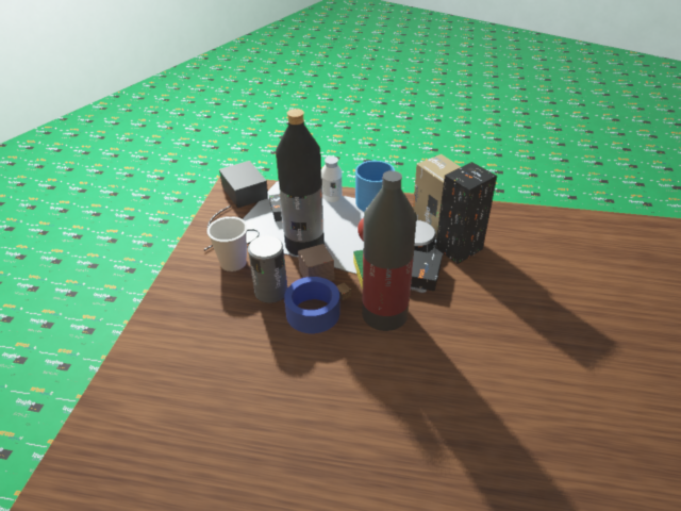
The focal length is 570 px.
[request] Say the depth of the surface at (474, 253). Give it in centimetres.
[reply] 120.9 centimetres
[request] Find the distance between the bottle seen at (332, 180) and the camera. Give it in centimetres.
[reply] 132.4 centimetres
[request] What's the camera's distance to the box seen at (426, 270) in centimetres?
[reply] 113.1 centimetres
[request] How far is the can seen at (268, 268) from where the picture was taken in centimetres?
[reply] 105.1 centimetres
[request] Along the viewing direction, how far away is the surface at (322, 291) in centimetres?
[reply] 110.0 centimetres
